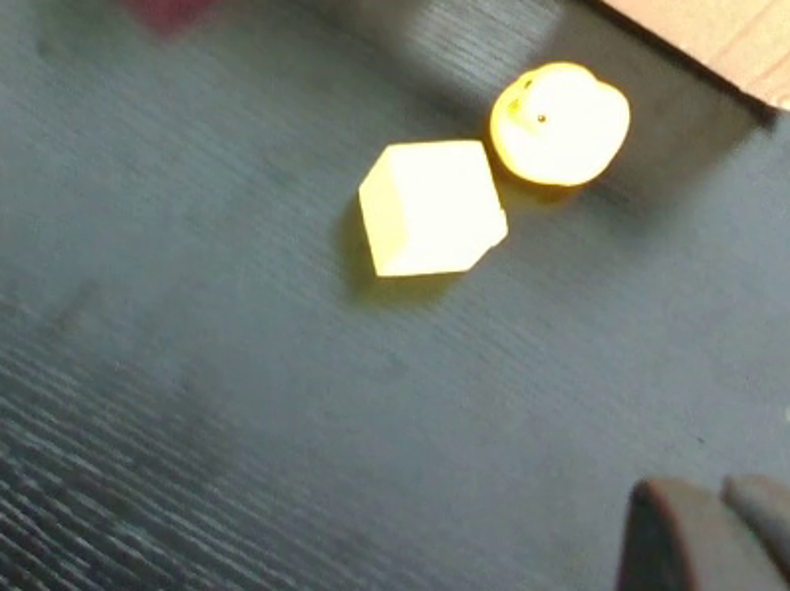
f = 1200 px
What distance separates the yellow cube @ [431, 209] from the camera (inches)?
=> 16.1in
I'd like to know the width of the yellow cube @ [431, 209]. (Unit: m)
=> 0.049m
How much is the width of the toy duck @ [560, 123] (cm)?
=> 4.7cm
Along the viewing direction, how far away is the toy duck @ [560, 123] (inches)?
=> 17.5in
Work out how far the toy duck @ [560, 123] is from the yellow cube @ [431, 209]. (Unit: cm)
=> 7.0cm
